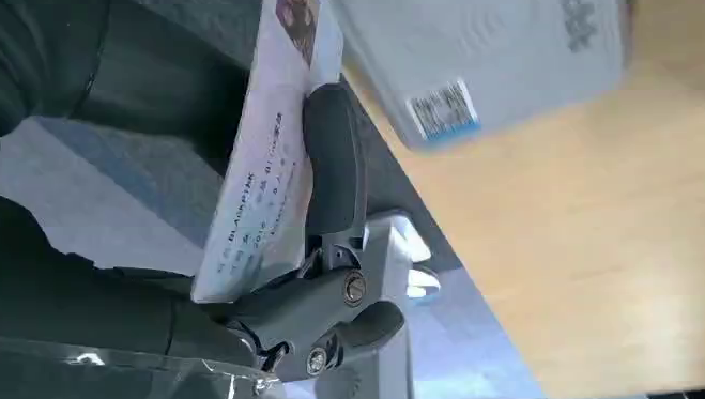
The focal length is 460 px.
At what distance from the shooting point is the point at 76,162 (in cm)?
133.5

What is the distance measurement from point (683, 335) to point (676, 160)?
241mm

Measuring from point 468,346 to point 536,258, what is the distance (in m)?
2.15

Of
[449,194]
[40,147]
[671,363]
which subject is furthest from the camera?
[40,147]

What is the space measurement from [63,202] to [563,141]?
1645 mm

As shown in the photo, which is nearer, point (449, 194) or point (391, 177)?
point (449, 194)

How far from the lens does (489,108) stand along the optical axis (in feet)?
0.58

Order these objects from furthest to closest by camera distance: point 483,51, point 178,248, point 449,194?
point 178,248 > point 449,194 > point 483,51

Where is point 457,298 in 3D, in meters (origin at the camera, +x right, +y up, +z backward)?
(0.425, -0.408, -1.934)

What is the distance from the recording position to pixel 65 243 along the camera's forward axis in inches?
65.55

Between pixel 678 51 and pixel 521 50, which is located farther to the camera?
pixel 678 51

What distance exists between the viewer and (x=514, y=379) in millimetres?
2651

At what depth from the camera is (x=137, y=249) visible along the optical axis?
1.69 meters

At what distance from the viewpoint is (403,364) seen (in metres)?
1.37

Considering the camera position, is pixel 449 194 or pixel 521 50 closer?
pixel 521 50

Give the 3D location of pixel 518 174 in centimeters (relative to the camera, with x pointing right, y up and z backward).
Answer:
(8.8, 1.3, -25.5)

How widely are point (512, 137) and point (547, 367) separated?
1.065 feet

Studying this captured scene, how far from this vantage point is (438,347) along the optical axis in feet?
7.60

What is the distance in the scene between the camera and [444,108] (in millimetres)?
178

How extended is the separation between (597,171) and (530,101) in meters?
0.10

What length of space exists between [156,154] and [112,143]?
12.5cm

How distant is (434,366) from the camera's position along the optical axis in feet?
8.28

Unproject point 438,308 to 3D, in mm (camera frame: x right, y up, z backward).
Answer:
(360, -465, -2005)
